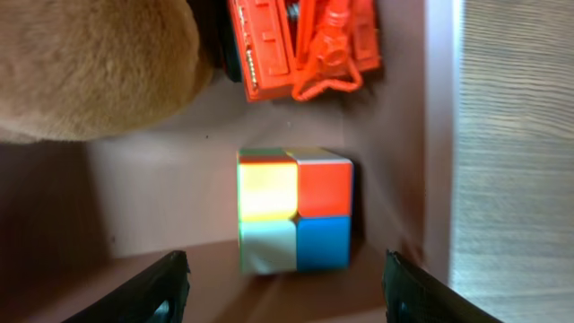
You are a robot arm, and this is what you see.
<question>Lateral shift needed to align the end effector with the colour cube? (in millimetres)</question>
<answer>right 4 mm</answer>
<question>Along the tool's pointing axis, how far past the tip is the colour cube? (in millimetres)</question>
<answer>42 mm</answer>
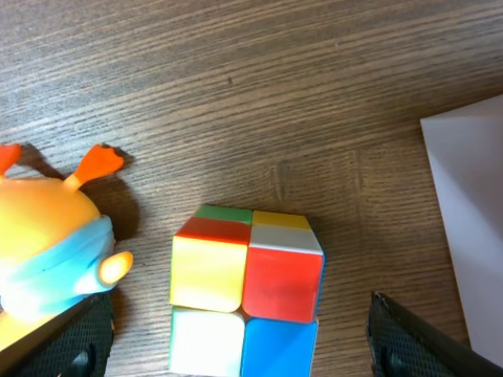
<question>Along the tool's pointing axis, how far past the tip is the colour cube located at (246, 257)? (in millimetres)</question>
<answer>19 mm</answer>
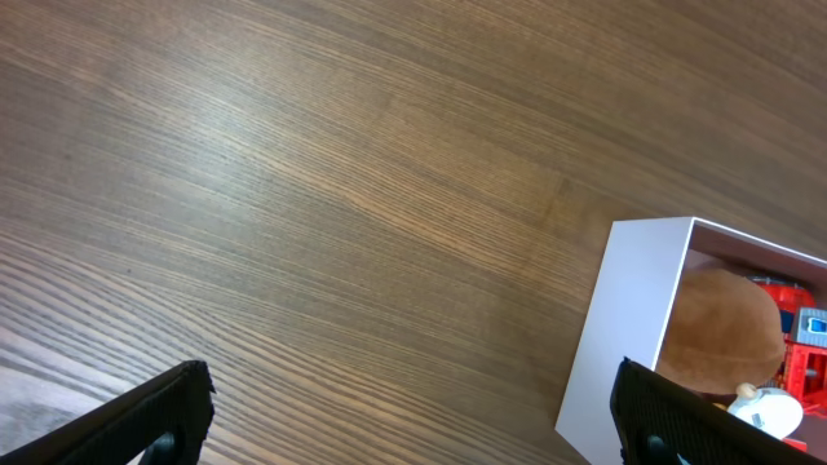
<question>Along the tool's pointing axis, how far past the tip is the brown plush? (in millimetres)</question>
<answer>157 mm</answer>
